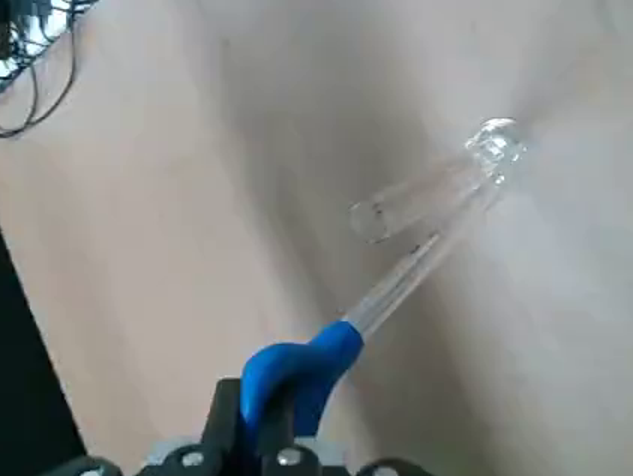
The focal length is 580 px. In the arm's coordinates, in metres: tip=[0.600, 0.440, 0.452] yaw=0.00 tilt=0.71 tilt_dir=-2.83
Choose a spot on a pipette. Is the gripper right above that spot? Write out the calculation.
Pipette: at (303, 370)
Spot straight below the gripper: (363, 329)
Offset right in the image ≈ 0.008 m (as if seen from straight overhead; perspective puts the point's pixel left of the landing spot)
Offset up in the image ≈ 0.010 m (as if seen from straight overhead; perspective puts the point's pixel below the landing spot)
Image right, in the arm's axes = (cos(yaw), sin(yaw)) = (cos(0.00), sin(0.00)) = (1.000, 0.000)
Image up, in the arm's axes = (-sin(yaw), cos(yaw)) = (0.000, 1.000)
Move = offset right × image right + offset up × image up = 0.008 × (1.000, 0.000) + 0.010 × (0.000, 1.000) = (0.008, 0.010) m
Goal = tip + move = (0.600, 0.440) + (0.008, 0.010) = (0.608, 0.450) m
Length of the move = √(0.008² + 0.010²) = 0.013 m
Lined up (within 0.02 m)? 0.013 < 0.02, so yes
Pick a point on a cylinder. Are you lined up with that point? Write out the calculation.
Cylinder: at (437, 186)
Spot straight below the gripper: (363, 329)
Offset right in the image ≈ -0.097 m (as if seen from straight overhead; perspective puts the point's pixel right of the landing spot)
Offset up in the image ≈ -0.028 m (as if seen from straight overhead; perspective puts the point's pixel above the landing spot)
Image right, in the arm's axes = (cos(yaw), sin(yaw)) = (cos(0.00), sin(0.00)) = (1.000, 0.000)
Image up, in the arm's axes = (-sin(yaw), cos(yaw)) = (0.000, 1.000)
Move = offset right × image right + offset up × image up = -0.097 × (1.000, 0.000) + (-0.028) × (0.000, 1.000) = (-0.097, -0.028) m
Goal = tip + move = (0.600, 0.440) + (-0.097, -0.028) = (0.503, 0.412) m
Length of the move = √((-0.097)² + (-0.028)²) = 0.101 m
Lined up (within 0.02 m)? 0.101 ≥ 0.02, so no
